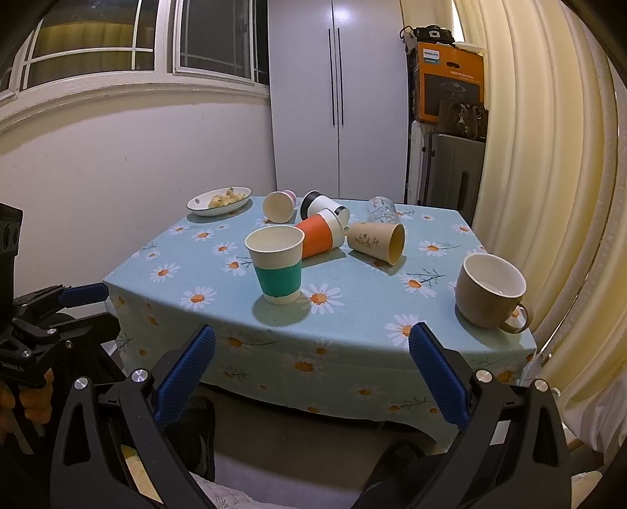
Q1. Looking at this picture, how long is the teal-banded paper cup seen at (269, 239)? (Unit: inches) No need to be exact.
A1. 4 inches.

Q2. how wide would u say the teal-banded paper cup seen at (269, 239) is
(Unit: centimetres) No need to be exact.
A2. 6 centimetres.

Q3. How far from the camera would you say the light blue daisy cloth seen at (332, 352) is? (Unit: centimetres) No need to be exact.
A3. 28 centimetres.

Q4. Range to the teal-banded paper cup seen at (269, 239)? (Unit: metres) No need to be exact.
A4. 0.33 metres.

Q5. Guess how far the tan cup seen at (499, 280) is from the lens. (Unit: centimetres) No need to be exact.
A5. 27 centimetres.

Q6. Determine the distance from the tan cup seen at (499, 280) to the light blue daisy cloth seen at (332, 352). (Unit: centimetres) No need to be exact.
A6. 26 centimetres.

